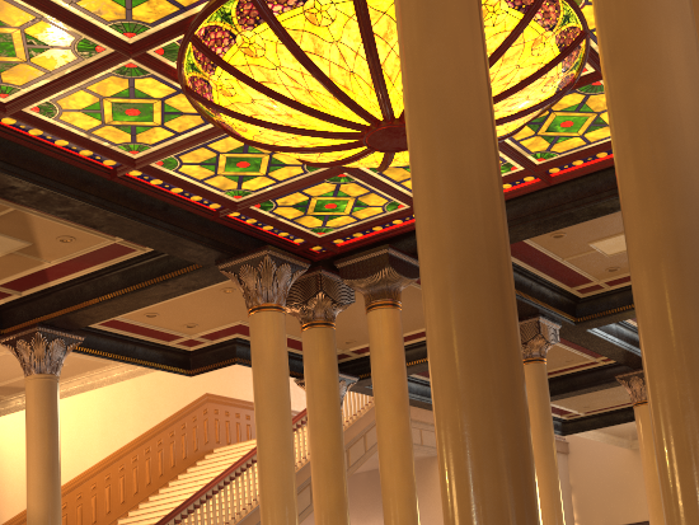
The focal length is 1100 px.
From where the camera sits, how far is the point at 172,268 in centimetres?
1160

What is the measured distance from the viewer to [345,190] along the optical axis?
1052 cm

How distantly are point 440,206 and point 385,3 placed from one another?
3.38 m

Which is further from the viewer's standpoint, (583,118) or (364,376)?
(364,376)

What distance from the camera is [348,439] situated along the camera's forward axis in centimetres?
1933

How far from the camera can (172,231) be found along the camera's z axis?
34.4 ft

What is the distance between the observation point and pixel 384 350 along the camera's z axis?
11021mm

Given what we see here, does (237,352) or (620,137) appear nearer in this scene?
(620,137)

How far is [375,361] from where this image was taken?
1104cm

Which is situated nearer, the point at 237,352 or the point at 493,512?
the point at 493,512

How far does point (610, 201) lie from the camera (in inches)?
412

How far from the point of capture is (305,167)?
10.0 m

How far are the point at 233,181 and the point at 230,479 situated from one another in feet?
24.9

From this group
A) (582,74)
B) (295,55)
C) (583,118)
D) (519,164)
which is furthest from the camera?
(519,164)

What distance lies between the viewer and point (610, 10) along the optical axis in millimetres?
3914

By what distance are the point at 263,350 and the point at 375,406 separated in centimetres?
122

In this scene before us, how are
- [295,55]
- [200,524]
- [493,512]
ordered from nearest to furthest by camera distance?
[493,512] → [295,55] → [200,524]

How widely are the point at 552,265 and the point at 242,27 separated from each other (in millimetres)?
6480

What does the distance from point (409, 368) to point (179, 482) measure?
691 centimetres

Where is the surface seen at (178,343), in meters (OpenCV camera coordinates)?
(-2.18, 1.08, 14.80)

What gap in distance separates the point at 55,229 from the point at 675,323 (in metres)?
8.43

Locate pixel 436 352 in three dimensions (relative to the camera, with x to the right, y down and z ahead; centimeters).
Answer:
(32, 33, 399)

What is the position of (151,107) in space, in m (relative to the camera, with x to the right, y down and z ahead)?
(-1.48, -1.15, 8.85)
